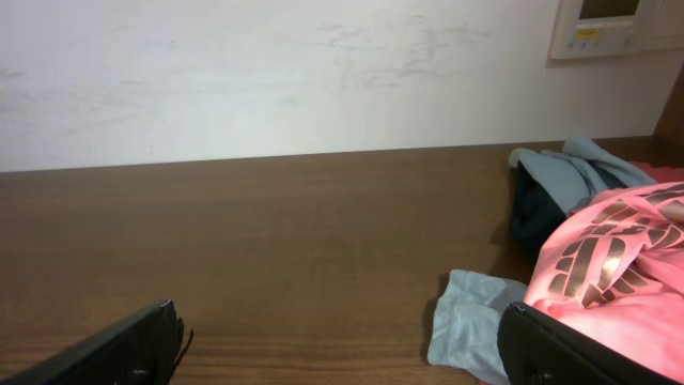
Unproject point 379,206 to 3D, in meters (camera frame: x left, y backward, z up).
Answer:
(-0.055, -0.465, -0.021)

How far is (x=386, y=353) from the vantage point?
10.82 inches

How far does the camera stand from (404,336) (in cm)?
28.6

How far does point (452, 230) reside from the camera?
1.344ft

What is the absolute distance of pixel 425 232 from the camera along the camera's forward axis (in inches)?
16.09

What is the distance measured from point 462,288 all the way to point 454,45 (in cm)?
40.7

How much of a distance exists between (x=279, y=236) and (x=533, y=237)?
278mm

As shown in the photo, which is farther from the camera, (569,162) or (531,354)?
(569,162)

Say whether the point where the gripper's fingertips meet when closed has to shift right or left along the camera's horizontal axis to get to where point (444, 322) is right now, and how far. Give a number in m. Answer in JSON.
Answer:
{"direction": "right", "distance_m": 0.083}

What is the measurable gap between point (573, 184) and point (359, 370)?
0.35 meters

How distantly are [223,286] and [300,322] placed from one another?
3.84 inches

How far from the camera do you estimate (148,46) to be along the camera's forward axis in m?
0.54

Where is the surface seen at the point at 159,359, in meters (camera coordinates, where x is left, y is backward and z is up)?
(0.044, -0.085, -0.042)

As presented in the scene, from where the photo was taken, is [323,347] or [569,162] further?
[569,162]

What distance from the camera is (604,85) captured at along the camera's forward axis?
0.58 metres

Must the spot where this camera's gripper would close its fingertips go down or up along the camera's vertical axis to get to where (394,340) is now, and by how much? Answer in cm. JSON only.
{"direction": "down", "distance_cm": 8.8}

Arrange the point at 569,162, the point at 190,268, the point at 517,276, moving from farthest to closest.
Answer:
the point at 569,162 → the point at 190,268 → the point at 517,276

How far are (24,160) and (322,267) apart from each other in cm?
64.6

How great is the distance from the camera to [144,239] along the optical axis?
1.428ft

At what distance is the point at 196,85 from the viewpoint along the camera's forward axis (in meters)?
0.57

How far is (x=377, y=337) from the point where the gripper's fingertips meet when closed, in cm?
21.5

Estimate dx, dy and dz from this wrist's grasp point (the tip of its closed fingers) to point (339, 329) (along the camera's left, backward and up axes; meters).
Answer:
(-0.001, -0.203, -0.084)

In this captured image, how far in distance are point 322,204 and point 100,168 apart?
1.490 feet

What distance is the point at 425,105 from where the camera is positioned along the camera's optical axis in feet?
1.94

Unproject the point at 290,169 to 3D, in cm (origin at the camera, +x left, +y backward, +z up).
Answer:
(8.2, -58.3, 3.7)

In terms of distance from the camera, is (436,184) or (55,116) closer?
(436,184)

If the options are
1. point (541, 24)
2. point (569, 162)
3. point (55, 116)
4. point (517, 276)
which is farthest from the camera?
point (55, 116)
